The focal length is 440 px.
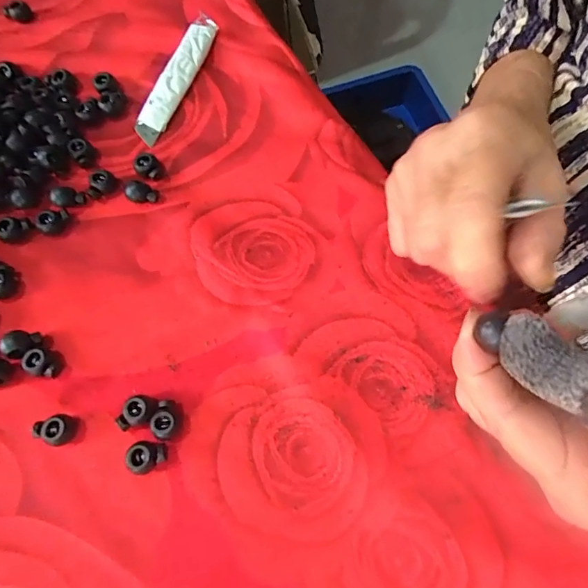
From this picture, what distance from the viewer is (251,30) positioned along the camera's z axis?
324 mm

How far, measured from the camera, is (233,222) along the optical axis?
0.267 meters

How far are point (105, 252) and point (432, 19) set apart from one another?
1.646m

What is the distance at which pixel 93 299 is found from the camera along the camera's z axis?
0.253 metres

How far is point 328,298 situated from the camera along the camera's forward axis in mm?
252

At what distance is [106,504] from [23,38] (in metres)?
0.340

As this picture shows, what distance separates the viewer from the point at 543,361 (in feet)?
0.517

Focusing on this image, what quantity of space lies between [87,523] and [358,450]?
0.136 metres

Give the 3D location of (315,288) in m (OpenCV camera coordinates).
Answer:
(0.013, -0.004, 0.253)

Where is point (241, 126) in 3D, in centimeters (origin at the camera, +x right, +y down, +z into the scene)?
(-3.5, -11.4, 29.5)

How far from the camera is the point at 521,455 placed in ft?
0.543

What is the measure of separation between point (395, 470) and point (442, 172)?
14.3 centimetres

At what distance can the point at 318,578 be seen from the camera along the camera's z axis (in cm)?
20.6

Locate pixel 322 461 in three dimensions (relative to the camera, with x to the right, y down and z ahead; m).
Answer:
(0.015, 0.084, 0.224)

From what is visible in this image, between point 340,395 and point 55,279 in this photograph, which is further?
point 55,279

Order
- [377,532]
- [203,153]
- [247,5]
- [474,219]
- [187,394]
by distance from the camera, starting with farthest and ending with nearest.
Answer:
[247,5]
[203,153]
[187,394]
[377,532]
[474,219]

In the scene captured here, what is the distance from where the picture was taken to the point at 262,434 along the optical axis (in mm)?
230

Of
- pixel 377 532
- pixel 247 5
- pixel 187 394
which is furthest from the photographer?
pixel 247 5

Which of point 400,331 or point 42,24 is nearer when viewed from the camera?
point 400,331

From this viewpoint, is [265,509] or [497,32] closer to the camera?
[265,509]

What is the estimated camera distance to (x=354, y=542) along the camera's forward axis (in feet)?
0.688

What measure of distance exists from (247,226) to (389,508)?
170mm
